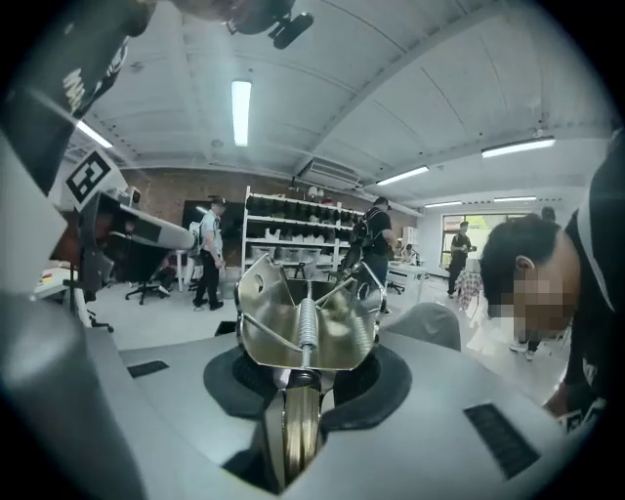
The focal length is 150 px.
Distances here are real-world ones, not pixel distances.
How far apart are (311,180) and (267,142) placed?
1.559 metres

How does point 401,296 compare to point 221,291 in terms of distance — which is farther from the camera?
point 401,296

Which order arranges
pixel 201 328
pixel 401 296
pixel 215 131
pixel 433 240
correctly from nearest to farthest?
pixel 201 328 → pixel 215 131 → pixel 401 296 → pixel 433 240

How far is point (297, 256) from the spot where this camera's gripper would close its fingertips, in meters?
2.850

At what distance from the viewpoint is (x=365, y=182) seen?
3654mm

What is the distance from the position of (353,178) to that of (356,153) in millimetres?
711

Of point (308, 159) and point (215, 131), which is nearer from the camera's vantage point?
point (215, 131)

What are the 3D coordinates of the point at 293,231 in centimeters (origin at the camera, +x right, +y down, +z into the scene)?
(-33.1, -30.6, 292.4)

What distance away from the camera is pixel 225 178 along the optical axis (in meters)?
2.843

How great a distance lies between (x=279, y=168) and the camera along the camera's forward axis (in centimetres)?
336.8

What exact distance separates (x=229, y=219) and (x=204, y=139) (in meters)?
1.631

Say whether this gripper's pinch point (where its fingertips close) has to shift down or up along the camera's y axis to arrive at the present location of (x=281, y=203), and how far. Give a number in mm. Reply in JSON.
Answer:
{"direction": "up", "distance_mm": 902}

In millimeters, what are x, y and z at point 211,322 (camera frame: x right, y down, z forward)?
(-1214, 933, 1502)

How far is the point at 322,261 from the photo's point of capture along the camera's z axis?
3.223 metres

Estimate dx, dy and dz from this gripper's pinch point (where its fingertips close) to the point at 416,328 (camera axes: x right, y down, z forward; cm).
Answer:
(58.3, 38.8, 52.8)

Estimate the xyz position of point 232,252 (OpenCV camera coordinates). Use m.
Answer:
(-1.531, 0.105, 2.735)

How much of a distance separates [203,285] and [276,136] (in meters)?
2.721

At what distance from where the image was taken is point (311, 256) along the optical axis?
3055mm

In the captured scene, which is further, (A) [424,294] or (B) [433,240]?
(B) [433,240]

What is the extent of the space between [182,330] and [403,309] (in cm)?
316.7

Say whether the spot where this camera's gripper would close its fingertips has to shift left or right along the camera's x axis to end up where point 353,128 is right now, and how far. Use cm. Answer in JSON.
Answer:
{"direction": "right", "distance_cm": 67.7}

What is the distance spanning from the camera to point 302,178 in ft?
11.245

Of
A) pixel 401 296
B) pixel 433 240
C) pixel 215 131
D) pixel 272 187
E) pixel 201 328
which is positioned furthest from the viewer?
pixel 433 240

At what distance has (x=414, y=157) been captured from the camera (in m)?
2.285

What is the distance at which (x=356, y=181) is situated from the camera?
3.293m

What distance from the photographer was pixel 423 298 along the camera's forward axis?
2712mm

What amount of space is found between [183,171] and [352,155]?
365.9cm
